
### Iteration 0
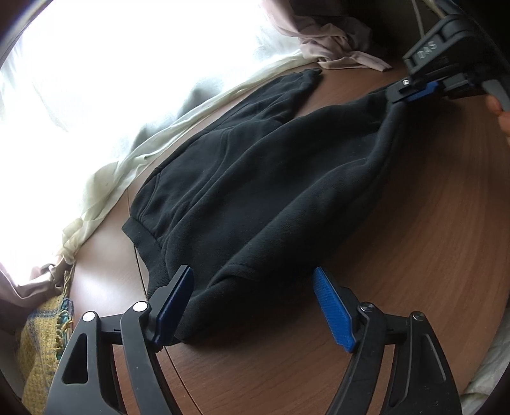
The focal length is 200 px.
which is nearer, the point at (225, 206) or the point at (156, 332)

point at (156, 332)

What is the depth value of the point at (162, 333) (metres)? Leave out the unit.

0.063


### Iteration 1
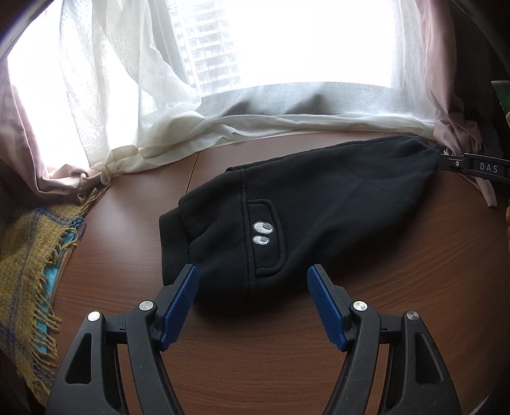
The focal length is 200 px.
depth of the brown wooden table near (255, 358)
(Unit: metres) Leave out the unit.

0.145

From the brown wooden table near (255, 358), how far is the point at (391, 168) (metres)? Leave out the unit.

0.336

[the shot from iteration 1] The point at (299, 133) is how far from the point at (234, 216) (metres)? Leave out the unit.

0.311

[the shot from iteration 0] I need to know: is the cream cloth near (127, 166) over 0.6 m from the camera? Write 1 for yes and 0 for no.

0

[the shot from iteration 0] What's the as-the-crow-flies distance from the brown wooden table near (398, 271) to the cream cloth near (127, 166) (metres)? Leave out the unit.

0.596

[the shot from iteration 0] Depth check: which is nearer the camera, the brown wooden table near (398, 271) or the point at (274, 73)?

brown wooden table near (398, 271)

